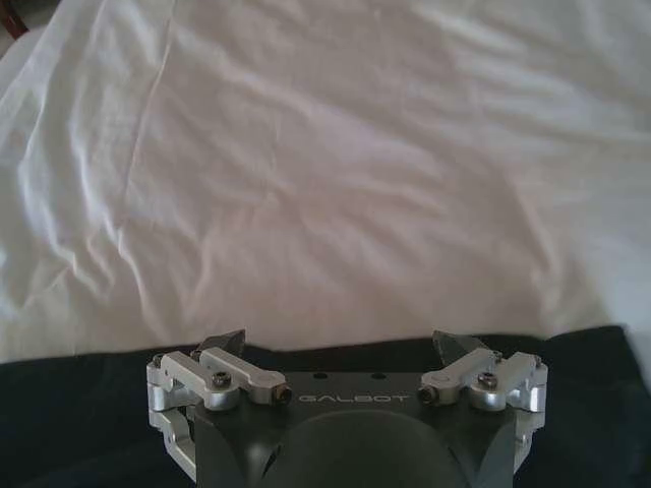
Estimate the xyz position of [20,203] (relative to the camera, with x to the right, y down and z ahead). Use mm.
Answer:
(-377, -55, 495)

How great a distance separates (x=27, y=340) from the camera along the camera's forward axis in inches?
14.84

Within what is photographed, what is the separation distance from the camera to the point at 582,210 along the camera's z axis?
309 millimetres

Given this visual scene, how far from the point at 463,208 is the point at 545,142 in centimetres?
10.3

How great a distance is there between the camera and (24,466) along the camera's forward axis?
29.5 centimetres

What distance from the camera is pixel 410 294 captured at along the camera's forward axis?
31.5 centimetres

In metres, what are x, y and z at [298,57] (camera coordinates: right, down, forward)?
(-0.029, -0.247, 0.512)

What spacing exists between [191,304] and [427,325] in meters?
0.205

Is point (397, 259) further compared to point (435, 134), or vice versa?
point (435, 134)

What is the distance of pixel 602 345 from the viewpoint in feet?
0.813

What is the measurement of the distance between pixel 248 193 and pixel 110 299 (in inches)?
6.68

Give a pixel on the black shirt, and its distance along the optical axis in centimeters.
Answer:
[81,406], 31.5 centimeters

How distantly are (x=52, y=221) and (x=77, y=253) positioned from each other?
0.077 metres

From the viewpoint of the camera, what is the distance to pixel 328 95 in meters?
0.464

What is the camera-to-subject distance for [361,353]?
292mm

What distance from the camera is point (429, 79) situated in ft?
1.449

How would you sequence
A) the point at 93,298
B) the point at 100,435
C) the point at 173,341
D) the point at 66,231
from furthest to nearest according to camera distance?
the point at 66,231 > the point at 93,298 > the point at 173,341 > the point at 100,435

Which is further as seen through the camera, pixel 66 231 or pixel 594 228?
pixel 66 231
